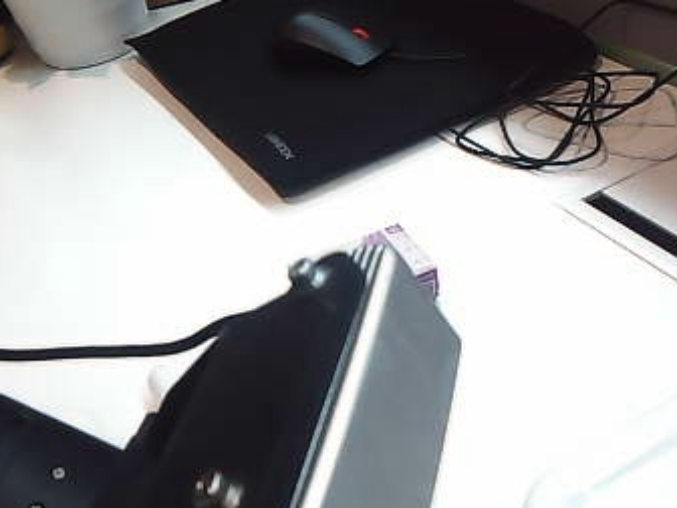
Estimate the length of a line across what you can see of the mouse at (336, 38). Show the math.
Actual size ≈ 9.4 cm
Endpoints: (279, 30), (389, 47)
Size in pixels = √((389 − 279)² + (47 − 30)²) = 111 px
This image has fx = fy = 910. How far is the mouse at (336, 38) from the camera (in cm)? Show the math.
Depth = focal length × actual size / size in pixels = 910 × 9.4 / 111 = 77.1 cm
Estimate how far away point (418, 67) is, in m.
0.721
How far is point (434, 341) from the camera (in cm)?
14.9
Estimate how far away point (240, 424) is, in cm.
14.1
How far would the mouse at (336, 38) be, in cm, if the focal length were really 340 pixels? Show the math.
Depth = focal length × actual size / size in pixels = 340 × 9.4 / 111 = 28.8 cm
